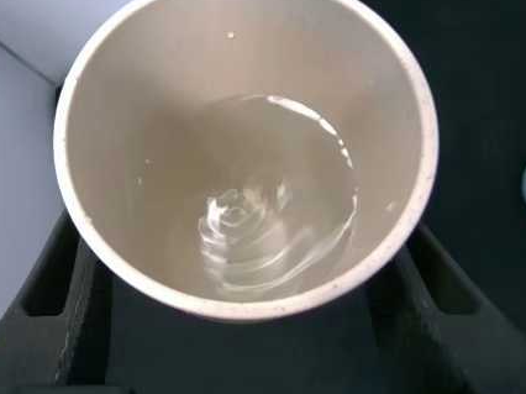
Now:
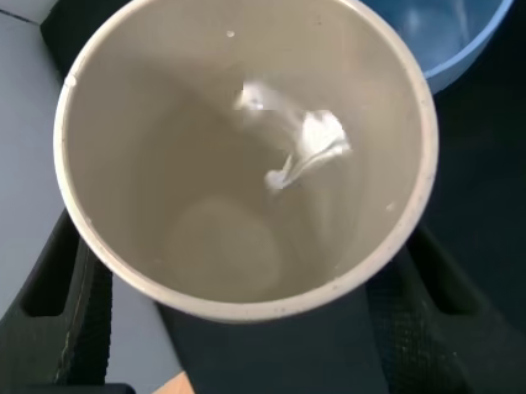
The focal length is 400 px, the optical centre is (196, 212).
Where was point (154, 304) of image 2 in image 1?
hidden
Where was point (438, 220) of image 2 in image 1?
[331, 333]
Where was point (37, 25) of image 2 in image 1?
[53, 85]
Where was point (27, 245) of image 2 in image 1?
out of view
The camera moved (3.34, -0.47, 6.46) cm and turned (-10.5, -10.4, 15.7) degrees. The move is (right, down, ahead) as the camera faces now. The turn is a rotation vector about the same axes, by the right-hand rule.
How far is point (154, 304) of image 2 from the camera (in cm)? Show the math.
Same point in image 1: hidden, so can't triangulate
Estimated depth ≈ 36.5 cm
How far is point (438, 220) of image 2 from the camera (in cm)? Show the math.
Same point in image 1: (331, 333)
Lens distortion: small
With the camera's turn undone = (331, 333) rotated by (10.5, 10.4, -15.7) degrees = (432, 211)
Parallax in y = 211 - 220 = -9 px, too small to triangulate
Estimated depth ≈ 24.2 cm
